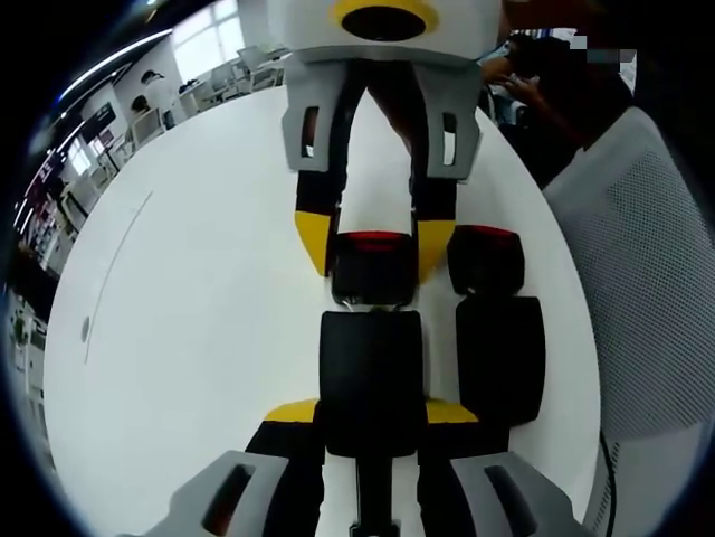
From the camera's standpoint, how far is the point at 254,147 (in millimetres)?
251

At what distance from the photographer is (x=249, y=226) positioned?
0.186 m

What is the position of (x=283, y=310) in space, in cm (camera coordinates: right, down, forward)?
(-5.6, 1.7, 15.2)

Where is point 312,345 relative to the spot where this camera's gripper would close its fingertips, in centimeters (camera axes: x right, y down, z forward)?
(-3.8, -2.1, 2.6)

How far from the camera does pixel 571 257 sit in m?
0.167

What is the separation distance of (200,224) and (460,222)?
24.7 centimetres

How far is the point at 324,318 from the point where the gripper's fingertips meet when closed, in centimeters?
4.9

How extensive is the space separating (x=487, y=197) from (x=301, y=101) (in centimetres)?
18.4

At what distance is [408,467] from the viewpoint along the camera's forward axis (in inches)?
4.21

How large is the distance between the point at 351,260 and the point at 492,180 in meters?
0.183

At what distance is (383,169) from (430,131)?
12.5 cm

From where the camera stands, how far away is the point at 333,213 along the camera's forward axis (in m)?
0.131

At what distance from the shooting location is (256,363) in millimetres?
136

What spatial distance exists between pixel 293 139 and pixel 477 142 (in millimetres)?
96

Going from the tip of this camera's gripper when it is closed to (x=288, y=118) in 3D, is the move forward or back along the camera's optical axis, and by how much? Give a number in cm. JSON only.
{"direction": "back", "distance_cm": 1.9}

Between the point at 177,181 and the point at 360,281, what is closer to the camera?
the point at 360,281

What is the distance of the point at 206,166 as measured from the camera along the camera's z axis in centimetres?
24.4

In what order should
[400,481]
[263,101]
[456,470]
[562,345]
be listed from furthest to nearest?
1. [263,101]
2. [562,345]
3. [400,481]
4. [456,470]

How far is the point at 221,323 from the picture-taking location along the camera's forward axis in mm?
147

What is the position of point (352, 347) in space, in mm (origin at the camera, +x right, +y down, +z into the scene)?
(-7, 29, 106)

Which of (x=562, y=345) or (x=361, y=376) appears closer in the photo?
(x=361, y=376)

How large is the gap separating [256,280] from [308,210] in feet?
0.232

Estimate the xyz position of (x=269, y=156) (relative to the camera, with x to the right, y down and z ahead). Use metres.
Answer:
(-0.116, -0.153, 0.236)

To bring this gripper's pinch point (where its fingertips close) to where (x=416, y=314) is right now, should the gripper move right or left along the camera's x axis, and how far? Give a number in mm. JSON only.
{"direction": "right", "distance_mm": 21}

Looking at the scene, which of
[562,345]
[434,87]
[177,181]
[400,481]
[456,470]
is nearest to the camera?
[456,470]

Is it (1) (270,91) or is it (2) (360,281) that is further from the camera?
(1) (270,91)

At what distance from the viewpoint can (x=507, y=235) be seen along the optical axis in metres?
0.138
